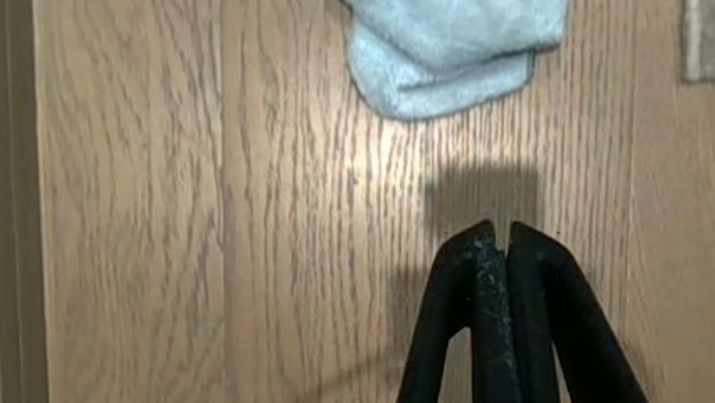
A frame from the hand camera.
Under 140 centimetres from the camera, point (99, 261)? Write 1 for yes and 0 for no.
1
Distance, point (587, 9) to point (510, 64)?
~6 centimetres
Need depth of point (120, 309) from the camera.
~59 centimetres
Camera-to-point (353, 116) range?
~57 centimetres
